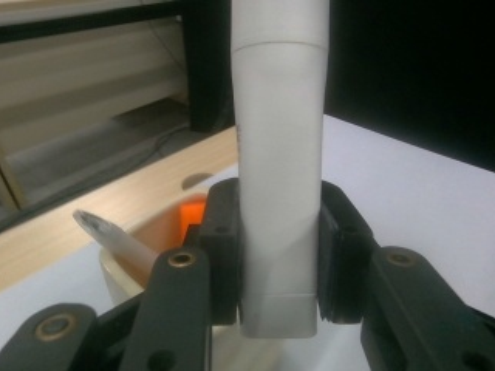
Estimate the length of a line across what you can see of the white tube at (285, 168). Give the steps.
True span ~ 2.1 cm
Edge pixels: (238, 168), (320, 168)
Span in the image = 320 - 238 = 82 px
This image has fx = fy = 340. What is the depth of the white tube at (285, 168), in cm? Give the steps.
Distance = focal length * true span / span in the image = 340 * 2.1 / 82 = 8.7 cm
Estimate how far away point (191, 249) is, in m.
0.074
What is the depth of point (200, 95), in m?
1.516
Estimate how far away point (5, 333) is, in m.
0.243
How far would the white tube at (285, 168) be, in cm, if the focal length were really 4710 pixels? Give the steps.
Distance = focal length * true span / span in the image = 4710 * 2.1 / 82 = 120.6 cm
